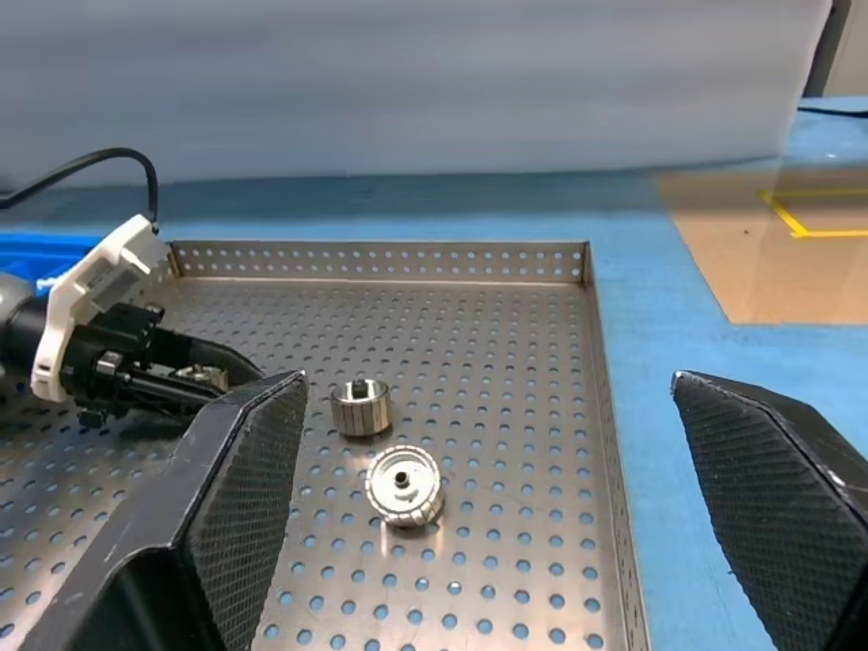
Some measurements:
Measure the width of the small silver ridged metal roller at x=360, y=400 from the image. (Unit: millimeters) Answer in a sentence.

To fit around the small silver ridged metal roller at x=360, y=400, the fingers should spread 34 mm.

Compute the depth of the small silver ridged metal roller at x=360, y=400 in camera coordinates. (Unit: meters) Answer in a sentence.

The small silver ridged metal roller at x=360, y=400 has a depth from the camera of 0.300 m.

